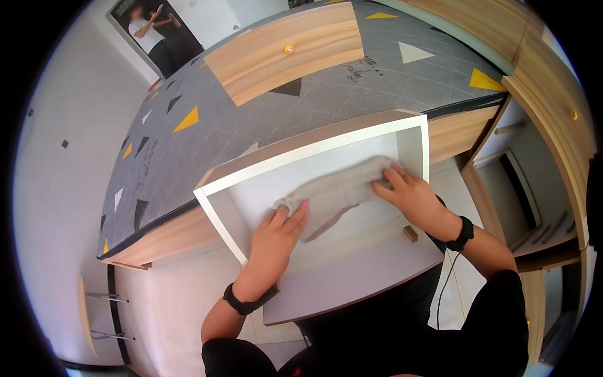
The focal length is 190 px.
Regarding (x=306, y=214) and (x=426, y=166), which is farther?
(x=306, y=214)

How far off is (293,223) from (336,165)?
0.423 feet

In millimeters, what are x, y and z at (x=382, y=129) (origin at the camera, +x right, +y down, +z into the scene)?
(103, -100, 239)

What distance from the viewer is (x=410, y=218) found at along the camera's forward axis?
297mm

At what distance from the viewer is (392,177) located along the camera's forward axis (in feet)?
0.997

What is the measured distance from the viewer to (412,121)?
0.791 feet

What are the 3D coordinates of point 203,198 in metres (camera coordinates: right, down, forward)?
(-0.150, -0.006, 0.249)

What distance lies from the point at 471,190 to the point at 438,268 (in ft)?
1.331

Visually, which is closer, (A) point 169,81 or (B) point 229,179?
(B) point 229,179

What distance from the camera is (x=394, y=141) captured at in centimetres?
34.5

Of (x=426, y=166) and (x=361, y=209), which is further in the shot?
(x=361, y=209)

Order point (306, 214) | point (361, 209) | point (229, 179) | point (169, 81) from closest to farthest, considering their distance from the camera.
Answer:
point (229, 179) → point (306, 214) → point (361, 209) → point (169, 81)

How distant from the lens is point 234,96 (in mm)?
444

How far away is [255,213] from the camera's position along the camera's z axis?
14.30 inches

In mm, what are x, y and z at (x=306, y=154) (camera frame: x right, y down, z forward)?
(-2, -61, 239)

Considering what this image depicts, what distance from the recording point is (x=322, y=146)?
23.7 cm

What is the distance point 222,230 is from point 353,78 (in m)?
0.432

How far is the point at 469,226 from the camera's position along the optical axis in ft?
0.790

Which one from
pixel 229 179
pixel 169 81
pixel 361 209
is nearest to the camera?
pixel 229 179

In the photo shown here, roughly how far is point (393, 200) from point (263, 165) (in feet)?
0.700

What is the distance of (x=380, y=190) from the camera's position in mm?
309

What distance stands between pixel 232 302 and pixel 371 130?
350mm

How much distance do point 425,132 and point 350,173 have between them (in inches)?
5.89
